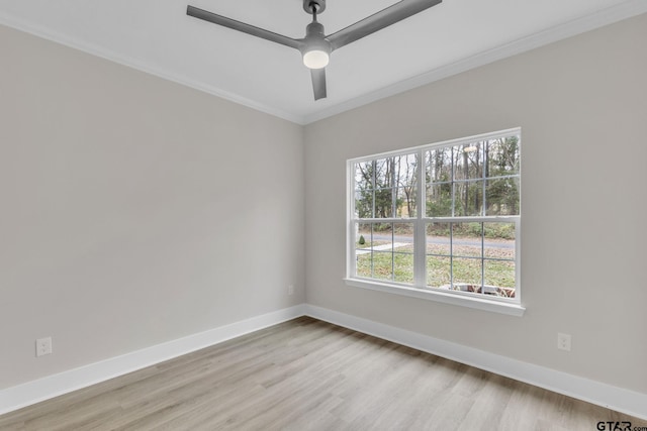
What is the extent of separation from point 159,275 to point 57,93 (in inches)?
63.5

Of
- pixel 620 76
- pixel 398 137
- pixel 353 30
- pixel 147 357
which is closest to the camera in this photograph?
pixel 353 30

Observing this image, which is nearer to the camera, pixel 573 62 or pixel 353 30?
pixel 353 30

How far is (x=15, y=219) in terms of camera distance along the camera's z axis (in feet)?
6.62

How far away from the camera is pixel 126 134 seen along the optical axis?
251cm

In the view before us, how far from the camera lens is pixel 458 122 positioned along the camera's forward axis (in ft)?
8.78

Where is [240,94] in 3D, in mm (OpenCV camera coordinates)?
(-920, -1339, 3238)

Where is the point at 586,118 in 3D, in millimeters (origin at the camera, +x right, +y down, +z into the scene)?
(1863, -687, 2076)

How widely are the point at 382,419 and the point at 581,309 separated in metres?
1.60

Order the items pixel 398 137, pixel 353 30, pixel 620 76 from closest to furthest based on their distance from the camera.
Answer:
pixel 353 30, pixel 620 76, pixel 398 137

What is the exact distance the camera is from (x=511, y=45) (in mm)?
2338

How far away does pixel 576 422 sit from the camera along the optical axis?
5.97 feet

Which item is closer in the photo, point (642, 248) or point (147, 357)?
point (642, 248)

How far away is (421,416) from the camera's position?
6.25ft

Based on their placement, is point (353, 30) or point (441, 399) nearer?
point (353, 30)

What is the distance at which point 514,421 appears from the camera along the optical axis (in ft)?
6.05

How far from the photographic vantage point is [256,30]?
1682mm

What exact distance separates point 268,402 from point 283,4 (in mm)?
2672

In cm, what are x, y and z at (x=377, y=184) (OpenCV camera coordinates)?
(63, -36, 341)

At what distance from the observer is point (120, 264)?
8.02ft

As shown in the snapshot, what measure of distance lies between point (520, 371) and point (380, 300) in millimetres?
1323

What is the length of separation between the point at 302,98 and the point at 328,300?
2473mm

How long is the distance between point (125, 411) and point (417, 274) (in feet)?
8.54
